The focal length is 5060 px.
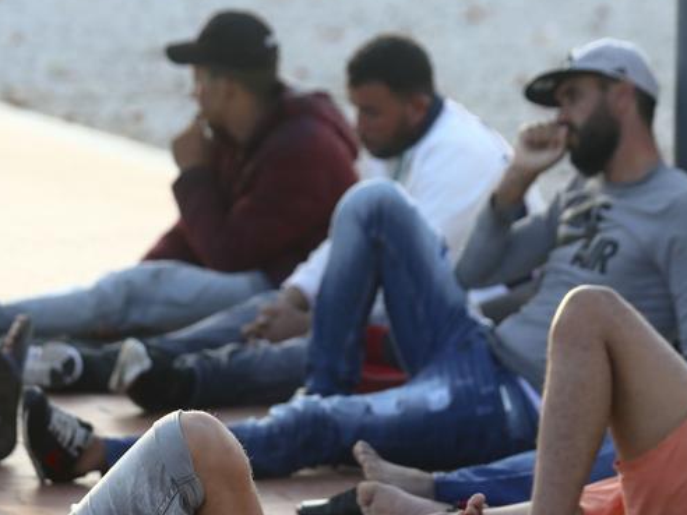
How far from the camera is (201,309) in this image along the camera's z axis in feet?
59.0

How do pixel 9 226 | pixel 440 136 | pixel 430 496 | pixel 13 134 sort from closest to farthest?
pixel 430 496, pixel 440 136, pixel 9 226, pixel 13 134

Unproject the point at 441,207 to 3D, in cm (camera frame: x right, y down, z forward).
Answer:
(33, -17, 1683)

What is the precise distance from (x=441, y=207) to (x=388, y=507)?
154 inches

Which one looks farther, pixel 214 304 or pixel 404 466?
pixel 214 304

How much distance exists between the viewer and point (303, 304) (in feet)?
55.8

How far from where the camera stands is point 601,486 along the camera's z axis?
12353mm

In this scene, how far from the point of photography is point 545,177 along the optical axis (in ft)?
88.7

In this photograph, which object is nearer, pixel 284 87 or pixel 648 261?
pixel 648 261

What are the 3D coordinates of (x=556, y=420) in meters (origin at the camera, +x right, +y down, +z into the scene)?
(0.48, 0.37, 11.52)

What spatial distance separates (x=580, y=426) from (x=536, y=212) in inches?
169

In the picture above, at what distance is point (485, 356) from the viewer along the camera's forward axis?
14.8 m

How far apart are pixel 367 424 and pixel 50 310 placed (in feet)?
11.8

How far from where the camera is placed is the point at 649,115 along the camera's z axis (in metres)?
14.7

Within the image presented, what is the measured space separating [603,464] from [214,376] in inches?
142

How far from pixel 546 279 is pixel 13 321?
10.4 ft

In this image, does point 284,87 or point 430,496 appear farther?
point 284,87

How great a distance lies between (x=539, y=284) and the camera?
15.4 meters

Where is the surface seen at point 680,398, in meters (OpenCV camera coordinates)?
(0.77, 0.32, 11.59)

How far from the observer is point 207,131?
18221mm

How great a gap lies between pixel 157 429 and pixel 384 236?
16.6 feet

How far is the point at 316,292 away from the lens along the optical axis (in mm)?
16627

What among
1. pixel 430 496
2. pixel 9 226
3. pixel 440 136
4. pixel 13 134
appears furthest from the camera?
pixel 13 134
